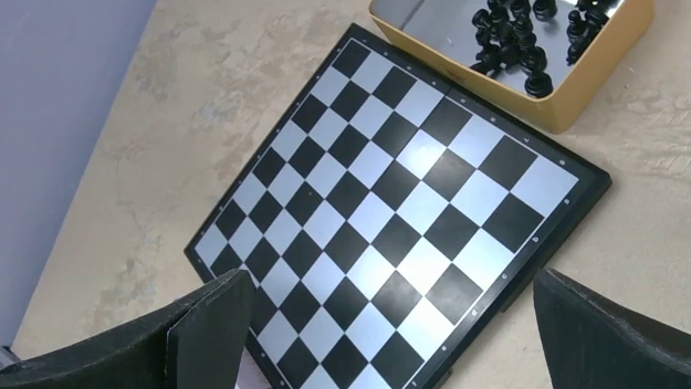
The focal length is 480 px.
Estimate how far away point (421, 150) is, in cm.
37.5
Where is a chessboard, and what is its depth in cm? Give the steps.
Position in the image: (396, 211)
Opposite edges: (261, 367), (484, 102)
Size in pixels = √((484 - 261)² + (367 - 102)²) = 346 px
Real size ≈ 27.5 cm
Distance = focal length × real size / size in pixels = 480 × 27.5 / 346 = 38.2 cm
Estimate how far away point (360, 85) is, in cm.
42.3
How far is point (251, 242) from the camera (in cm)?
43.7
